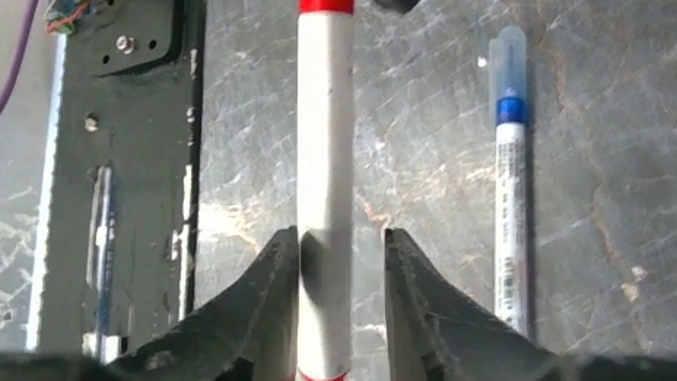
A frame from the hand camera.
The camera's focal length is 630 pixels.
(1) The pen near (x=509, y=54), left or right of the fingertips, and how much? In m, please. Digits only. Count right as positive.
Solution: 0.067
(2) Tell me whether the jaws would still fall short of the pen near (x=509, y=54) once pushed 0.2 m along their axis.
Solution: No
